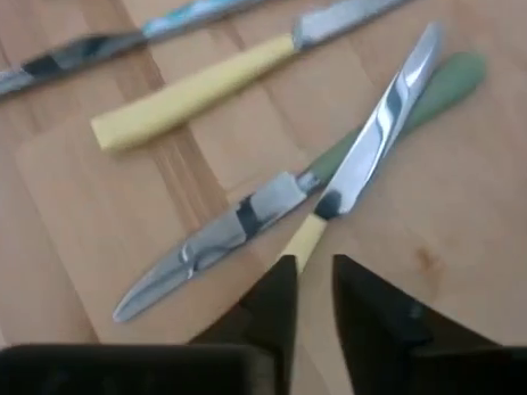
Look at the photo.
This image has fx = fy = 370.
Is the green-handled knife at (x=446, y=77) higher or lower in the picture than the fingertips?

higher

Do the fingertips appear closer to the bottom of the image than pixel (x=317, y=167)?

yes

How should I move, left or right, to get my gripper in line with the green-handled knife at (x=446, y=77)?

right

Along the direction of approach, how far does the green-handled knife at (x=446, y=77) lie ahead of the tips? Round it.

4in

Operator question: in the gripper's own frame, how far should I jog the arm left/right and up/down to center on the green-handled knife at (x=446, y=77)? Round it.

right 3in / up 2in

